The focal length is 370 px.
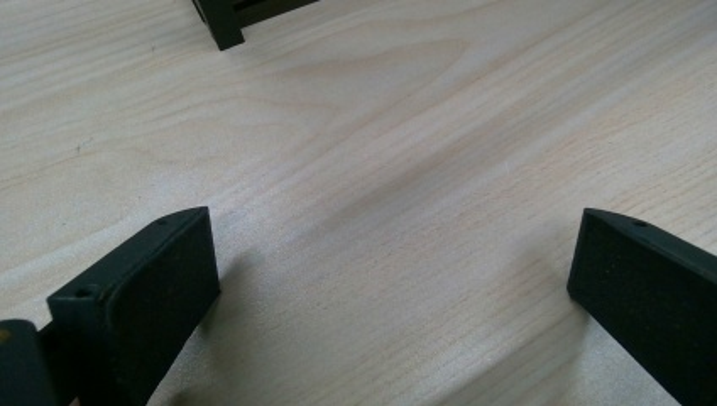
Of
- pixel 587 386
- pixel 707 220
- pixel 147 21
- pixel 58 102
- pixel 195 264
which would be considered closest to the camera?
pixel 195 264

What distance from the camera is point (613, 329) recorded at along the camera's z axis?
0.298ft

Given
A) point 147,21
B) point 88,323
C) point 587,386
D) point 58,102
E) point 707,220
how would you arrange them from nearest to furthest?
point 88,323, point 587,386, point 707,220, point 58,102, point 147,21

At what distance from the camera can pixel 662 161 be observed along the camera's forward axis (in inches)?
6.72

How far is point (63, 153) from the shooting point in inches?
6.88

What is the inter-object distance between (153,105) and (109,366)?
0.524ft

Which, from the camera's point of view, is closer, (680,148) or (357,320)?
(357,320)

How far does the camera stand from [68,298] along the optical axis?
0.061 meters

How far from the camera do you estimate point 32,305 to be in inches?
5.57

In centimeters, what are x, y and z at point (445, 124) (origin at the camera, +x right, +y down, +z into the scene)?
(4.3, -3.9, 18.1)

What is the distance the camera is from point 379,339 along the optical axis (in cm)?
13.5

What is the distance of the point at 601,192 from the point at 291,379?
0.152 meters

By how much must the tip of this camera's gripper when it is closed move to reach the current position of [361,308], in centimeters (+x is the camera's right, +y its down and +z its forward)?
(-0.9, 3.3, 2.7)

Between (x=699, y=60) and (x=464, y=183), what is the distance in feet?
0.529

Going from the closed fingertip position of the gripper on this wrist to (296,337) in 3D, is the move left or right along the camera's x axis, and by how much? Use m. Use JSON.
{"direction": "left", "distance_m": 0.032}

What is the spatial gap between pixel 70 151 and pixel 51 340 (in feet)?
0.496

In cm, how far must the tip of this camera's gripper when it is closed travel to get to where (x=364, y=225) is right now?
4.3

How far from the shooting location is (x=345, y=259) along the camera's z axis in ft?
0.490

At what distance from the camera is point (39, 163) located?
0.172 metres

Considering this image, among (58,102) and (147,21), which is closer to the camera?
(58,102)

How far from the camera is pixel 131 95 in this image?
192mm

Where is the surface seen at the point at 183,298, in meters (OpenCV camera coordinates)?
(-0.041, 0.022, 0.086)

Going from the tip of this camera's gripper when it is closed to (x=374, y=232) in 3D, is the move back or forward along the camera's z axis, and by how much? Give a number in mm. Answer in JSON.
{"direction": "forward", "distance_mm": 41}

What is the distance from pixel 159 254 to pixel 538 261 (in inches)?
5.35

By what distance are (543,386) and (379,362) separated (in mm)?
58

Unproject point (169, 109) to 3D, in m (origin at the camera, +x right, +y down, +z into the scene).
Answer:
(-0.097, -0.048, 0.187)

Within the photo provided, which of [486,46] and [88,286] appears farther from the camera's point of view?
[486,46]
